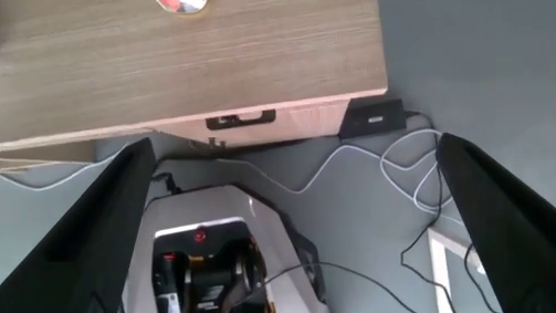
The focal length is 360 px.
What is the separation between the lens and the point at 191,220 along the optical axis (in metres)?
0.984

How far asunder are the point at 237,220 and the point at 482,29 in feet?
2.998

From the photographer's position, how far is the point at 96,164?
3.791ft

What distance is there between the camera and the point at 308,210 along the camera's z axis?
1144 millimetres

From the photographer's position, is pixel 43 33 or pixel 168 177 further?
pixel 168 177

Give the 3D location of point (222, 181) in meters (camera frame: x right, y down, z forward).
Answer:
(-0.182, 0.083, 1.176)

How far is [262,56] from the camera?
41.6 cm

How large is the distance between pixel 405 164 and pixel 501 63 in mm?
399

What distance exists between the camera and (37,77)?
1.455 ft

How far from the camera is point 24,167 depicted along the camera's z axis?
44.22 inches

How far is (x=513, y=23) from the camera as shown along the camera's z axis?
108.9 cm

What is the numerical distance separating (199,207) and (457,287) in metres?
0.794

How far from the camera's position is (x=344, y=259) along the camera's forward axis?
112.0 centimetres

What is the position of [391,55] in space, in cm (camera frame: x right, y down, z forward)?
(34.7, -30.8, 112.3)

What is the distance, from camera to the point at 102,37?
439 millimetres

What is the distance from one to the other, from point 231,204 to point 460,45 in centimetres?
82.1

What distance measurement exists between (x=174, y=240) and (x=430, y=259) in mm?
760

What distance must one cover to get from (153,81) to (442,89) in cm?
93.1

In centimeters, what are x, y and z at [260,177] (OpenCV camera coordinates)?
(-5.8, 6.8, 116.7)

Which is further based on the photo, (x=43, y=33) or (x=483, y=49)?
(x=483, y=49)

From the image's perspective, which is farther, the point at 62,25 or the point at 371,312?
the point at 371,312
